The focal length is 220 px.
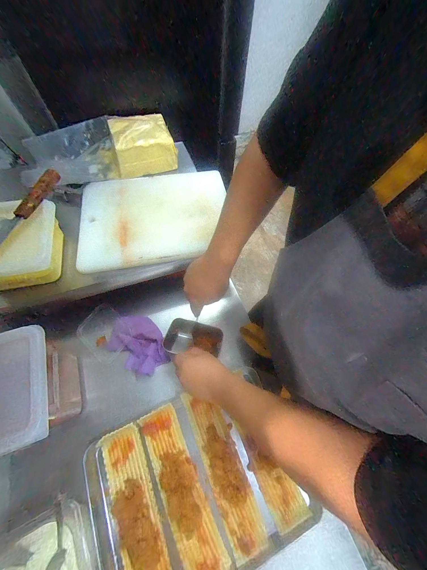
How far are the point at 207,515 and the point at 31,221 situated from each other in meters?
0.678

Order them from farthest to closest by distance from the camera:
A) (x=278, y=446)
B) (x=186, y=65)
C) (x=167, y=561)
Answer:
(x=186, y=65), (x=167, y=561), (x=278, y=446)

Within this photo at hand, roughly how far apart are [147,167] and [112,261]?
0.325 metres

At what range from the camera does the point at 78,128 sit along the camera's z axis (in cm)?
61.1

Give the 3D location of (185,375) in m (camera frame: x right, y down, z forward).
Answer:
(-0.054, 0.171, 0.412)

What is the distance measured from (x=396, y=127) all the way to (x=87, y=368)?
2.494ft

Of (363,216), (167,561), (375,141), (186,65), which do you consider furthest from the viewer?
(186,65)

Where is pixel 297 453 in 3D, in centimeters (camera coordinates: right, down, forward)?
(10.1, 20.2, 26.1)

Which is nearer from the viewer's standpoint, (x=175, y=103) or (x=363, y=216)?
(x=363, y=216)

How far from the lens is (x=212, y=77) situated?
60.6 centimetres

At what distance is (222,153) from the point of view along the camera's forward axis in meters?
0.857

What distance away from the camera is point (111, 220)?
554mm

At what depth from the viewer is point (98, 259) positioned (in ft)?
1.630

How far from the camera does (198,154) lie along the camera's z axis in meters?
0.809

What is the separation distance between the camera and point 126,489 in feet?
1.403

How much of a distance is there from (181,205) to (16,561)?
29.42 inches

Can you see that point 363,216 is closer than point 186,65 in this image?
Yes

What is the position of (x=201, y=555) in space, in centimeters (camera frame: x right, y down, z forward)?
(-2.3, 49.4, 39.8)

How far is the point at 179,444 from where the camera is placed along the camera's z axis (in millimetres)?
468

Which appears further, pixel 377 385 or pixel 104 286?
pixel 104 286

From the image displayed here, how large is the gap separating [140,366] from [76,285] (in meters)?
0.241

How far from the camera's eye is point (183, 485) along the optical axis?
427 mm
